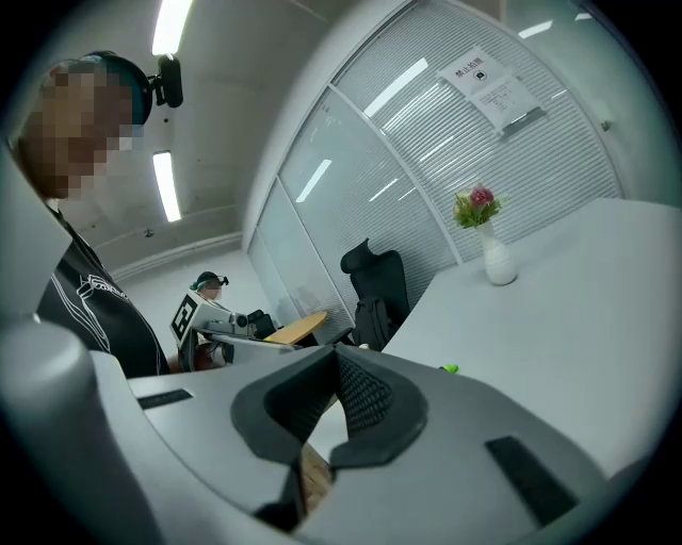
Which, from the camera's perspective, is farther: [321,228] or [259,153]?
[259,153]

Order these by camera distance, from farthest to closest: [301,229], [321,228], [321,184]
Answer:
[301,229]
[321,228]
[321,184]

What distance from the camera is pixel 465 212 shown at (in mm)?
391

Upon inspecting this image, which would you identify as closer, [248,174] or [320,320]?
[320,320]

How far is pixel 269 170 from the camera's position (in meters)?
1.88

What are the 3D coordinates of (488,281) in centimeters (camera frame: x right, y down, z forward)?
(54.3, 4.6, 46.4)

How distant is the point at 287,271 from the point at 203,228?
2829mm

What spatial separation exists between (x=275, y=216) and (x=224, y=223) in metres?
2.43

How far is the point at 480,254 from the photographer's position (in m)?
0.73

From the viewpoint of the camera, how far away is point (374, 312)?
1013mm

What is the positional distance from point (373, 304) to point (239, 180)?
3.45m

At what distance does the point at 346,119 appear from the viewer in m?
0.99

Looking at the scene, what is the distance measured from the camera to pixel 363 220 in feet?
4.00

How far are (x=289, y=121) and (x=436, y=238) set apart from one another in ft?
6.23

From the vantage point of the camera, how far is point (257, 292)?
3471 millimetres

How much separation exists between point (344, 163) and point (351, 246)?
2.272 ft

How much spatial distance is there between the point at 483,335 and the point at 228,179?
13.488 ft

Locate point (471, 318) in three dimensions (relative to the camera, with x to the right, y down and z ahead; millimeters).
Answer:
(366, 139, 364)

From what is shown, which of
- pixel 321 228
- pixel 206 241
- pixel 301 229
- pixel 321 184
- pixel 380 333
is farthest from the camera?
pixel 206 241

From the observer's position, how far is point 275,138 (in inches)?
62.94

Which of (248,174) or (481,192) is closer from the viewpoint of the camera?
(481,192)

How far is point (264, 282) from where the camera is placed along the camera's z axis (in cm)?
328.8

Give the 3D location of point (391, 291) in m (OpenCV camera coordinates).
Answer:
(0.338, 0.145, 1.015)
